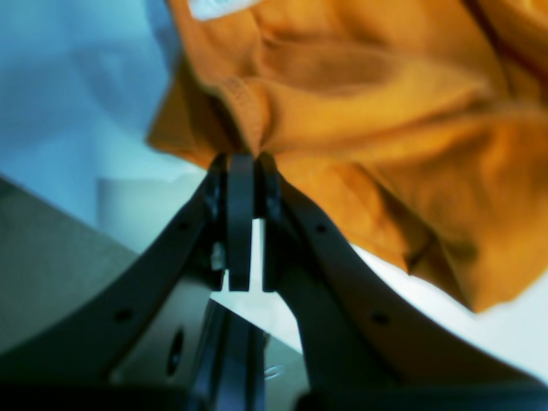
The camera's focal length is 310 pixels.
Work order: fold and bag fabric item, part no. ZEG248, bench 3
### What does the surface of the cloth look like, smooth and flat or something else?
Wrinkled, with soft folds.

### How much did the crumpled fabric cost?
Can't tell from the photo.

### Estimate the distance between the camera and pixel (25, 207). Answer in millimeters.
940

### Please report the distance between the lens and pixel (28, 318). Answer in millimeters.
1002

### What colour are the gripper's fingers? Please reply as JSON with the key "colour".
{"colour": "black"}

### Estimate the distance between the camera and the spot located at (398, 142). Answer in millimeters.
170

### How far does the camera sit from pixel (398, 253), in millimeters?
188

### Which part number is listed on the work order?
ZEG248

